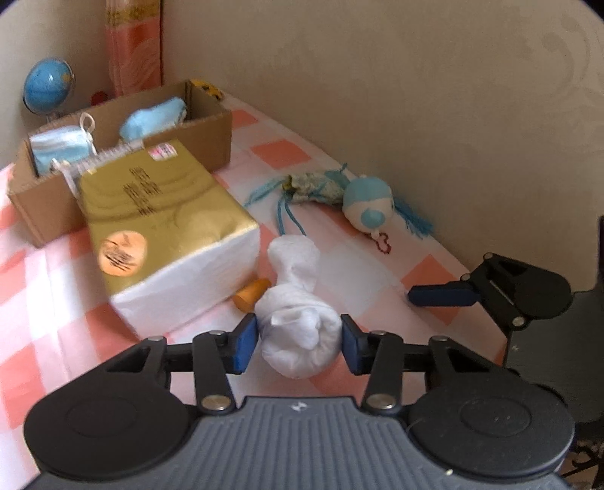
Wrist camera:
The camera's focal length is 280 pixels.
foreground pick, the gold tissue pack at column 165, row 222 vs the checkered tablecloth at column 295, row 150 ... gold tissue pack
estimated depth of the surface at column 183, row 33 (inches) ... 18.6
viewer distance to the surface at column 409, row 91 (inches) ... 8.7
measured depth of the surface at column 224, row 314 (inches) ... 7.2
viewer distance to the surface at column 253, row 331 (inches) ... 5.0
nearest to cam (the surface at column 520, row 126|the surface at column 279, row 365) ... surface at column 279, row 365
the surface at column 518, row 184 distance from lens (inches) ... 7.1
